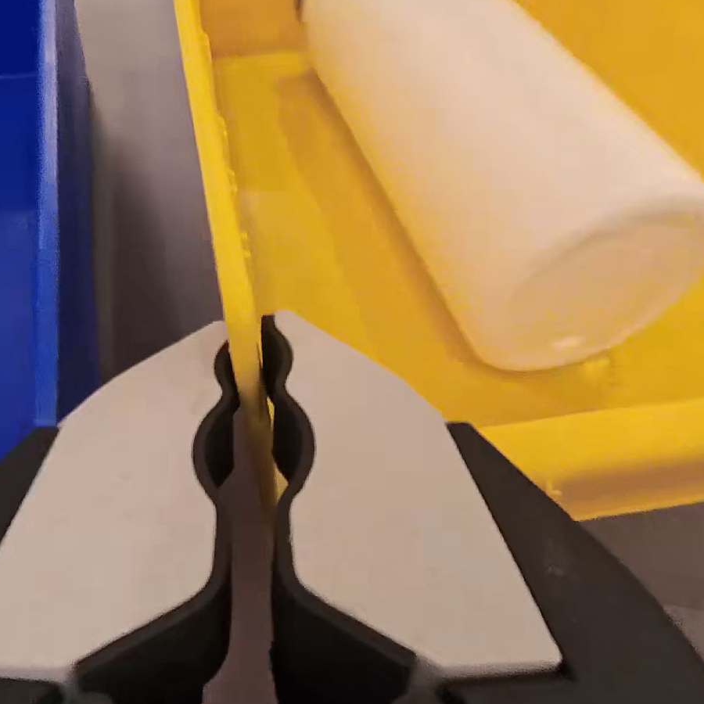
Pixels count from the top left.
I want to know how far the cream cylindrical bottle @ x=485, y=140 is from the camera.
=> Roughly 192 millimetres.
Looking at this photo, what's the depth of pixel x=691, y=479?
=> The camera is 161 millimetres from pixel x=691, y=479.
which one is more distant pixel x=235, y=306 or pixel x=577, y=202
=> Pixel x=577, y=202 is farther.
